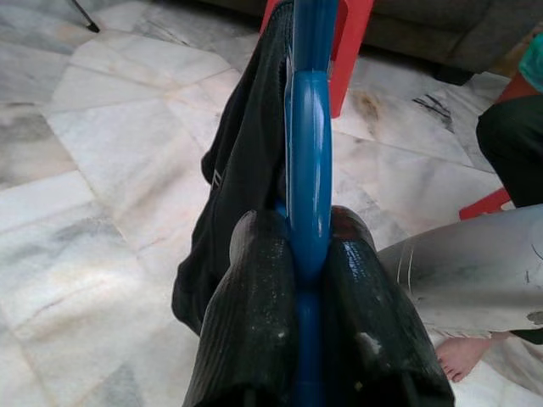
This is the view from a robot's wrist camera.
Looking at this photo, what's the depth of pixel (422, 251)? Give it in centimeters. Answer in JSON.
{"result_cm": 30.4}
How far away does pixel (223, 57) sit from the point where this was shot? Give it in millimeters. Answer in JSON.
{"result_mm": 1253}
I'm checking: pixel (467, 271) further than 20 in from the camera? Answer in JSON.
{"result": false}
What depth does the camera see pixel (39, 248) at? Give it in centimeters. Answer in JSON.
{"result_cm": 77.4}
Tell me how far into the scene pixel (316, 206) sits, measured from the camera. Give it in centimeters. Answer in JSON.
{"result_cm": 7.3}
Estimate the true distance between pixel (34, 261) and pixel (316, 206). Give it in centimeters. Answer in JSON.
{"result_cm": 88.5}
